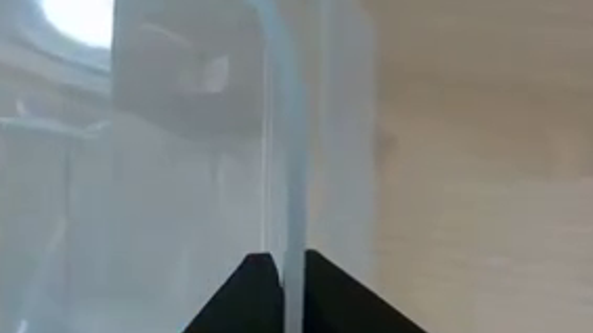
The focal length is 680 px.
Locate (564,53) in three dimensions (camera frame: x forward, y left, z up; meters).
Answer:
(0.231, -0.086, 0.037)

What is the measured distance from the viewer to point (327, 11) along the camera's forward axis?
258 millimetres

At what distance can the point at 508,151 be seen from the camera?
0.24 m

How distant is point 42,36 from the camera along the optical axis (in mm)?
270

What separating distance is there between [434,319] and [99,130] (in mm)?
151

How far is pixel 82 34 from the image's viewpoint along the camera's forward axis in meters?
0.27

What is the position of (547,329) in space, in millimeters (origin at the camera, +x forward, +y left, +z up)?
(236, -82, -54)

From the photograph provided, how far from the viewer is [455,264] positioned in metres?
0.25

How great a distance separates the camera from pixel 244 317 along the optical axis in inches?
3.15

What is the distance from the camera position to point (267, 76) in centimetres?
26.1

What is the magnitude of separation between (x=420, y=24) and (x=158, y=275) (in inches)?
5.78

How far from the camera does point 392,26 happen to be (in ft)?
0.82

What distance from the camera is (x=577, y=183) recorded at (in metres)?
0.23

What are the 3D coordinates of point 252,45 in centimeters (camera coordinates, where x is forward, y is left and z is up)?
(26.0, 1.8, 4.7)

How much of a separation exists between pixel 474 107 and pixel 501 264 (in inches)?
2.14
